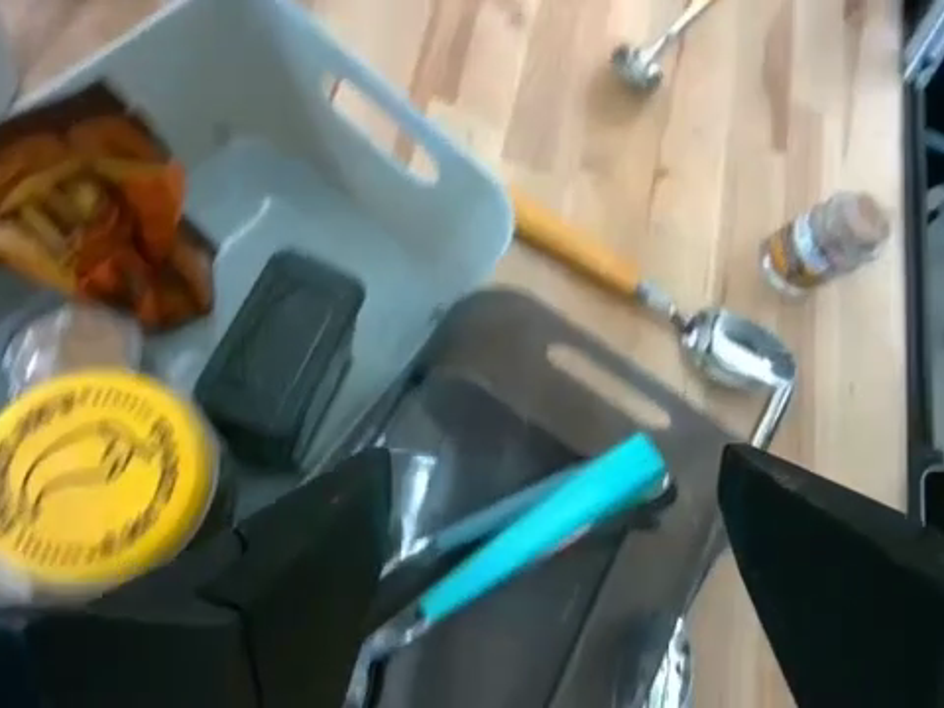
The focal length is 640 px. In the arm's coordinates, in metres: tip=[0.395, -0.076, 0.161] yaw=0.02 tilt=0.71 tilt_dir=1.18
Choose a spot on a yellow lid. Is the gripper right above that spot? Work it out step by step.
Yellow lid: pixel (91, 467)
Where the gripper would land: (394, 518)
Gap right in the picture ≈ -0.086 m
Gap up in the picture ≈ 0.005 m
Picture right, in the arm's axes = (cos(yaw), sin(yaw)) = (cos(0.02), sin(0.02)) = (1.000, 0.020)
Picture up, in the arm's axes = (-sin(yaw), cos(yaw)) = (-0.020, 1.000)
Move = gap right × picture right + gap up × picture up = -0.086 × (1.000, 0.020) + 0.005 × (-0.020, 1.000) = (-0.086, 0.003) m
Target = tip + move = (0.395, -0.076) + (-0.086, 0.003) = (0.309, -0.073) m
Length of the move = √((-0.086)² + 0.003²) = 0.086 m
Lined up (within 0.02 m)? 0.086 ≥ 0.02, so no
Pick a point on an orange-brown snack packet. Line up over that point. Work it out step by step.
Orange-brown snack packet: pixel (73, 181)
Where the gripper would land: (394, 518)
Gap right in the picture ≈ -0.112 m
Gap up in the picture ≈ 0.091 m
Picture right, in the arm's axes = (cos(yaw), sin(yaw)) = (cos(0.02), sin(0.02)) = (1.000, 0.020)
Picture up, in the arm's axes = (-sin(yaw), cos(yaw)) = (-0.020, 1.000)
Move = gap right × picture right + gap up × picture up = -0.112 × (1.000, 0.020) + 0.091 × (-0.020, 1.000) = (-0.114, 0.089) m
Target = tip + move = (0.395, -0.076) + (-0.114, 0.089) = (0.281, 0.013) m
Length of the move = √((-0.114)² + 0.089²) = 0.145 m
Lined up before moving (within 0.02 m)? 0.145 ≥ 0.02, so no
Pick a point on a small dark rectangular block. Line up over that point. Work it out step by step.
Small dark rectangular block: pixel (278, 354)
Where the gripper would land: (394, 518)
Gap right in the picture ≈ -0.050 m
Gap up in the picture ≈ 0.042 m
Picture right, in the arm's axes = (cos(yaw), sin(yaw)) = (cos(0.02), sin(0.02)) = (1.000, 0.020)
Picture up, in the arm's axes = (-sin(yaw), cos(yaw)) = (-0.020, 1.000)
Move = gap right × picture right + gap up × picture up = -0.050 × (1.000, 0.020) + 0.042 × (-0.020, 1.000) = (-0.051, 0.041) m
Target = tip + move = (0.395, -0.076) + (-0.051, 0.041) = (0.344, -0.035) m
Length of the move = √((-0.051)² + 0.041²) = 0.065 m
Lined up before moving (within 0.02 m)? 0.065 ≥ 0.02, so no
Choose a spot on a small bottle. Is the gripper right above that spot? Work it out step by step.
Small bottle: pixel (826, 235)
Where the gripper would land: (394, 518)
Gap right in the picture ≈ 0.210 m
Gap up in the picture ≈ 0.144 m
Picture right, in the arm's axes = (cos(yaw), sin(yaw)) = (cos(0.02), sin(0.02)) = (1.000, 0.020)
Picture up, in the arm's axes = (-sin(yaw), cos(yaw)) = (-0.020, 1.000)
Move = gap right × picture right + gap up × picture up = 0.210 × (1.000, 0.020) + 0.144 × (-0.020, 1.000) = (0.207, 0.148) m
Target = tip + move = (0.395, -0.076) + (0.207, 0.148) = (0.602, 0.072) m
Length of the move = √(0.207² + 0.148²) = 0.254 m
Lined up (within 0.02 m)? 0.254 ≥ 0.02, so no
